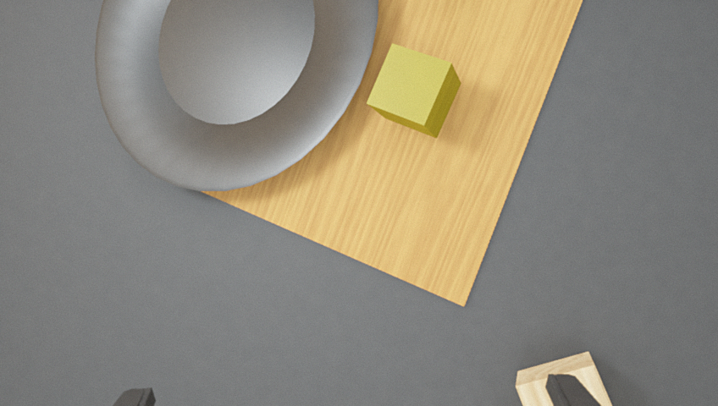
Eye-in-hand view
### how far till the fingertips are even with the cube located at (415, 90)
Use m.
In the gripper's forward direction, the gap from the tips to the cube located at (415, 90) measures 0.159 metres.

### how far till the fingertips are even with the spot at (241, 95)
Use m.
In the gripper's forward direction, the gap from the tips to the spot at (241, 95) measures 0.229 metres.

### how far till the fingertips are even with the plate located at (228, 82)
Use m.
In the gripper's forward direction, the gap from the tips to the plate located at (228, 82) measures 0.237 metres.

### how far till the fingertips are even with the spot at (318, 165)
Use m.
In the gripper's forward direction, the gap from the tips to the spot at (318, 165) measures 0.189 metres.

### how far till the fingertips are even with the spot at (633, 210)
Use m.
In the gripper's forward direction, the gap from the tips to the spot at (633, 210) measures 0.121 metres.

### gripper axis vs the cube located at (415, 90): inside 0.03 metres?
no

